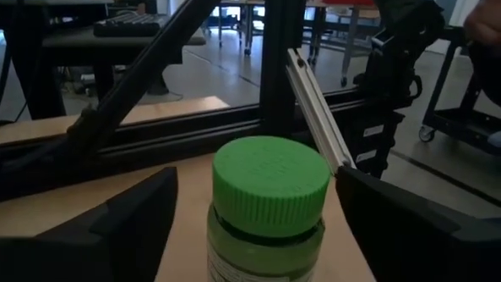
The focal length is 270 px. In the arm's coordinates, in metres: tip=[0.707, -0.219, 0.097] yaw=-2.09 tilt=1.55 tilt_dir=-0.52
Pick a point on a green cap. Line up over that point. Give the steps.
Green cap: at (270, 188)
Going straight down, the gripper lands at: (258, 179)
Gap right in the image ≈ 0.001 m
Gap up in the image ≈ -0.022 m
Image right, in the arm's axes = (cos(yaw), sin(yaw)) = (cos(-2.09), sin(-2.09)) = (-0.496, -0.868)
Image up, in the arm's axes = (-sin(yaw), cos(yaw)) = (0.868, -0.496)
Move = gap right * image right + gap up * image up = 0.001 * (-0.496, -0.868) + (-0.022) * (0.868, -0.496) = (-0.020, 0.010) m
Target = tip + move = (0.707, -0.219) + (-0.020, 0.010) = (0.687, -0.209) m
Distance to move = sqrt((-0.020)^2 + 0.010^2) = 0.022 m
Lined up already (within 0.02 m)? 0.022 >= 0.02, so no
